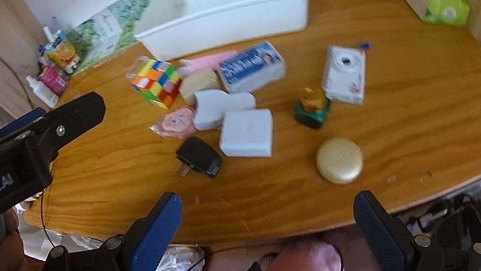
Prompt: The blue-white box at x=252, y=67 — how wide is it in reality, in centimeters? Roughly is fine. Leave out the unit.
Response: 9

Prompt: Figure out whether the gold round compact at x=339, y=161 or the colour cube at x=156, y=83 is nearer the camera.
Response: gold round compact

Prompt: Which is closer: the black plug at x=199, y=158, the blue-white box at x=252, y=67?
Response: black plug

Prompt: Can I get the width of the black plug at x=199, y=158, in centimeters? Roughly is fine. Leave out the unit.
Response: 4

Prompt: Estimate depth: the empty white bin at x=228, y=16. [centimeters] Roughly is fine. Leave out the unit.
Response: 33

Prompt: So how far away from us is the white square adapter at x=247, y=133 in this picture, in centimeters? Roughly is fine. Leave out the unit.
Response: 27

